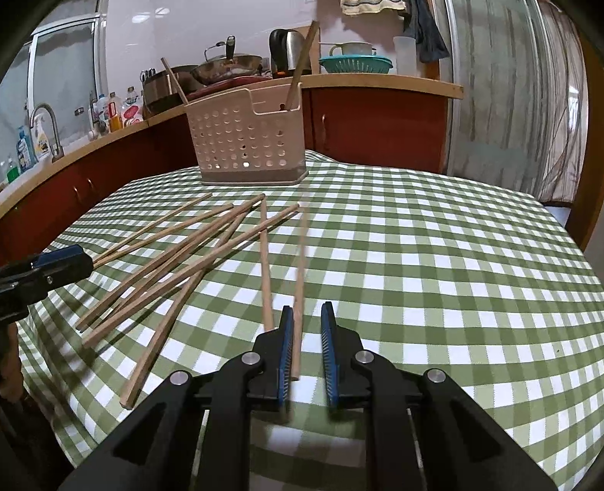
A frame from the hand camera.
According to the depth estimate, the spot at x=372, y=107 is 52.5 cm from the camera.
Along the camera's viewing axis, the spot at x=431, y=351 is 11.1 cm out.
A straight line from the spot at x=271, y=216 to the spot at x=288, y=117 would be 13.6 cm long.
